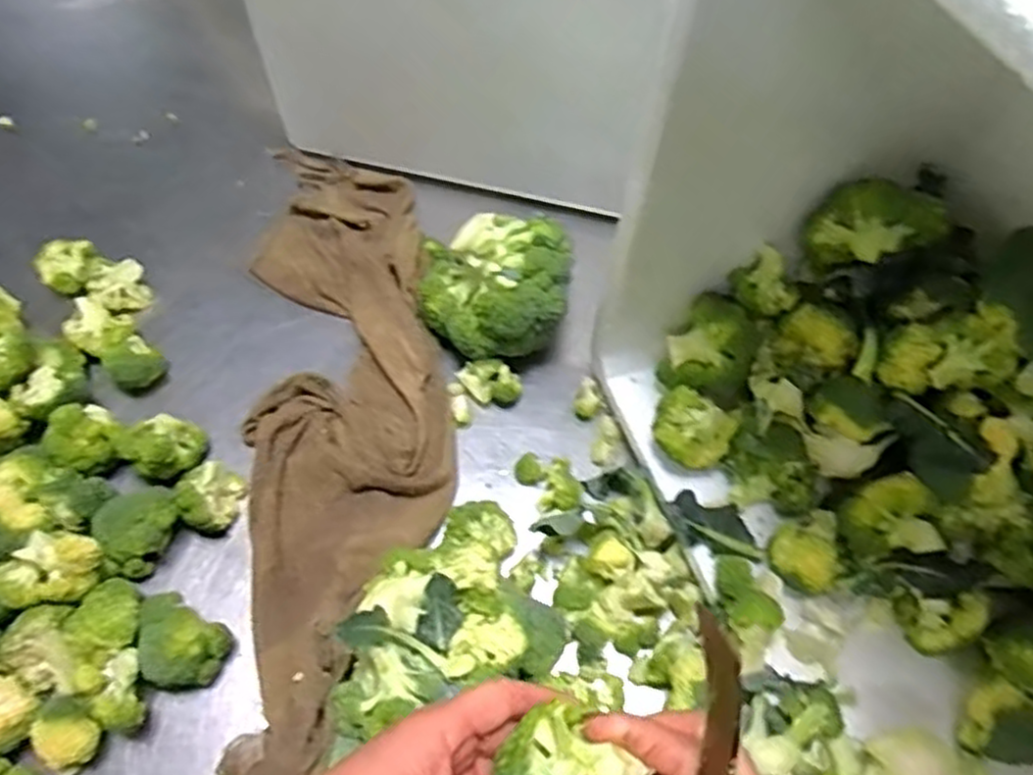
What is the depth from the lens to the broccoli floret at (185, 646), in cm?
48.6
